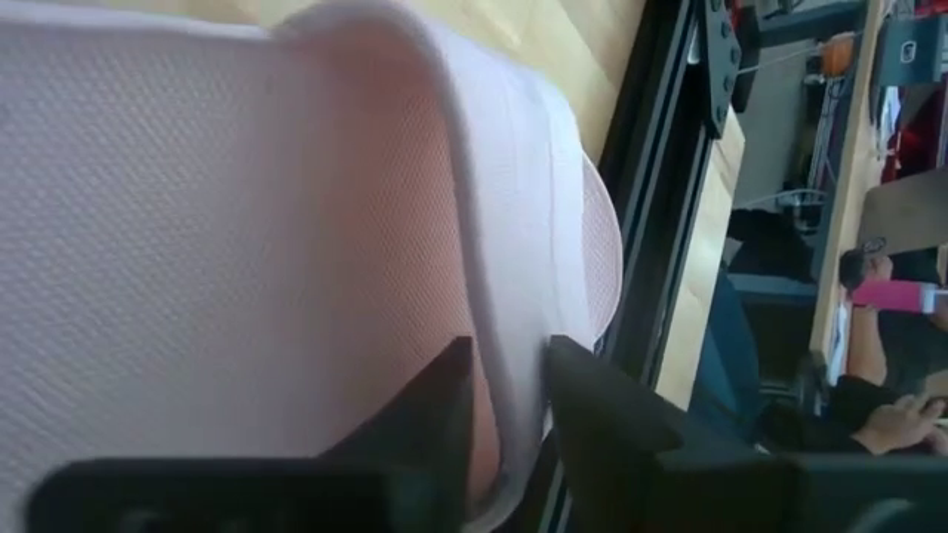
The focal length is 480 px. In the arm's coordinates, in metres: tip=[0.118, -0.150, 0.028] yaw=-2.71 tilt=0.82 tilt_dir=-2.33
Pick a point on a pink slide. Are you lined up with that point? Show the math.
Pink slide: pixel (510, 341)
Spot straight below the gripper: (428, 329)
Gap right in the picture ≈ -0.015 m, after correcting for the viewing angle (in raw pixels, the point is right of the landing spot)
Gap up in the picture ≈ 0.007 m, after correcting for the viewing angle (in raw pixels, the point is below the landing spot)
Picture right, in the arm's axes = (cos(yaw), sin(yaw)) = (cos(-2.71), sin(-2.71)) = (-0.908, -0.418)
Picture up, in the arm's axes = (-sin(yaw), cos(yaw)) = (0.418, -0.908)
Move = gap right × picture right + gap up × picture up = -0.015 × (-0.908, -0.418) + 0.007 × (0.418, -0.908) = (0.017, 0.000) m
Target = tip + move = (0.118, -0.150) + (0.017, 0.000) = (0.135, -0.150) m
Length of the move = √(0.017² + 0.000²) = 0.017 m
Lined up (within 0.02 m)? 0.017 < 0.02, so yes
